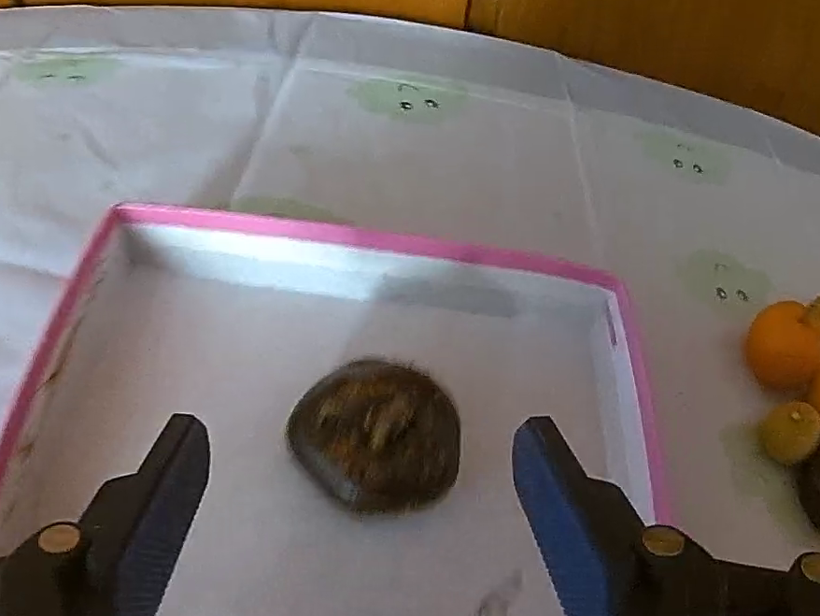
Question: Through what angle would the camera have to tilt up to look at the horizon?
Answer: 52 degrees

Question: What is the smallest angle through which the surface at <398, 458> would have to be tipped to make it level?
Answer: 24 degrees

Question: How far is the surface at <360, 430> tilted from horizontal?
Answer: 15 degrees

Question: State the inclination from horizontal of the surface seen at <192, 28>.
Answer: 0 degrees

